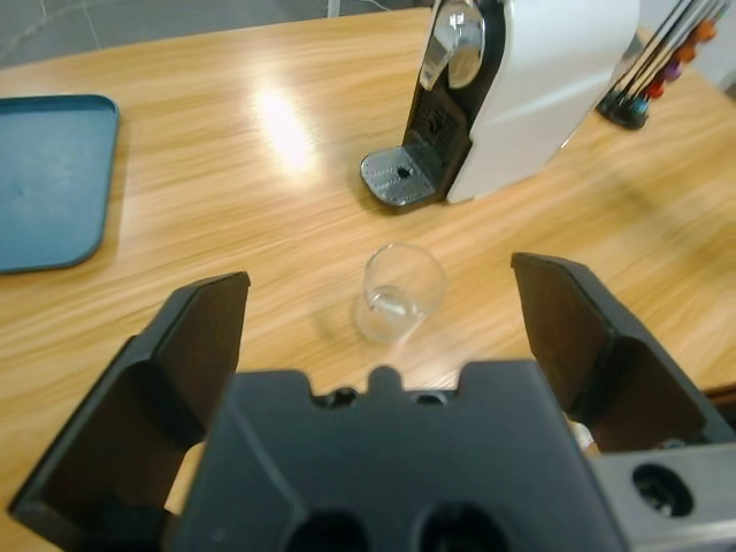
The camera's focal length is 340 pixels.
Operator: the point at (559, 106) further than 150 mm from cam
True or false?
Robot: True
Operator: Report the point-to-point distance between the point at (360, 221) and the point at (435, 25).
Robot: Around 197 mm, point to point.
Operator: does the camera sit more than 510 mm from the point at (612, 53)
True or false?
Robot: False
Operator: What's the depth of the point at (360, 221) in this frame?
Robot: About 407 mm.
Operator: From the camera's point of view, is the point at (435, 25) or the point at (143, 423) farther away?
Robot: The point at (435, 25) is farther.
